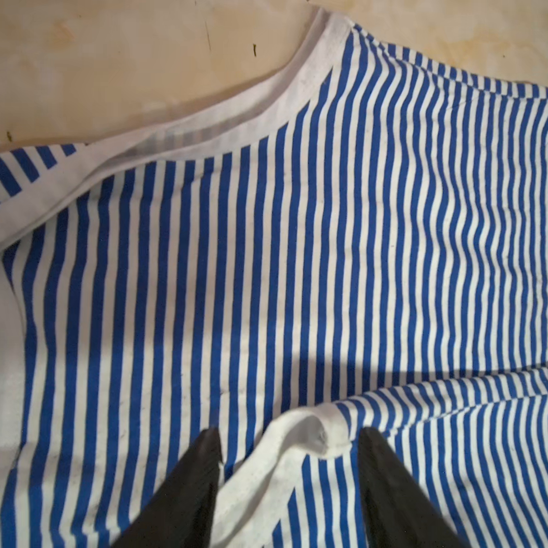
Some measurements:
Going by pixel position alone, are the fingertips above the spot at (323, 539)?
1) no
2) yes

2) yes

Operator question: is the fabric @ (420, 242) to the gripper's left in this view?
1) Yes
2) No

2) No

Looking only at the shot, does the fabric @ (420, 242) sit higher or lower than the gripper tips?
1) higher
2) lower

1) higher

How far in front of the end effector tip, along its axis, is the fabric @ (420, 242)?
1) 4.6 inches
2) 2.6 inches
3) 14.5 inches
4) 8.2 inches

1) 4.6 inches

